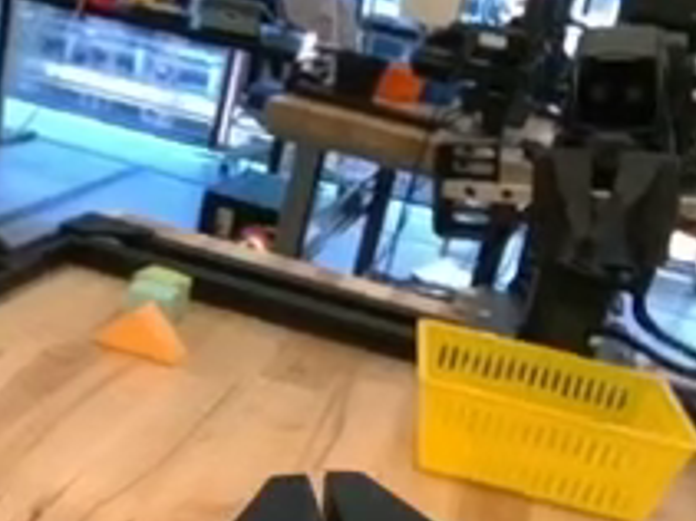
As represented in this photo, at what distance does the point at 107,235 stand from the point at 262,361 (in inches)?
7.97

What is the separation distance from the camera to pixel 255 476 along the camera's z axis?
534 millimetres

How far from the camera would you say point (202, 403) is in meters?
0.605

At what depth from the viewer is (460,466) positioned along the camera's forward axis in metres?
0.595

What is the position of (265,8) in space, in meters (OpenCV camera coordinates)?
(-0.322, -0.927, 4.019)

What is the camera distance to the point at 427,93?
7.220ft

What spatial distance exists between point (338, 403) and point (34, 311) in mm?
206

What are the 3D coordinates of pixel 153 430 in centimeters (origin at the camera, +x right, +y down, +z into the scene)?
(-10.4, 9.0, 55.5)

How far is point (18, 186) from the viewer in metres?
4.028

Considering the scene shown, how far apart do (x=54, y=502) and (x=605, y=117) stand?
35.4 centimetres

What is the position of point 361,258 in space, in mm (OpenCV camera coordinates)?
(25, 0, 3156)

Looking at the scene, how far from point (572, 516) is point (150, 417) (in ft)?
0.771

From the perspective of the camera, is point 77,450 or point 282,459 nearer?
point 77,450

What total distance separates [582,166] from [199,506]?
0.855ft

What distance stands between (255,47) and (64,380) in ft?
11.558

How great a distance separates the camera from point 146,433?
0.549m

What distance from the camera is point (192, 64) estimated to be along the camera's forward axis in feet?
15.077

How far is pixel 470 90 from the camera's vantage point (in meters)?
2.188

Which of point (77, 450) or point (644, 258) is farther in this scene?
point (644, 258)

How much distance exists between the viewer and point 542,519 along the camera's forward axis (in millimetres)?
573
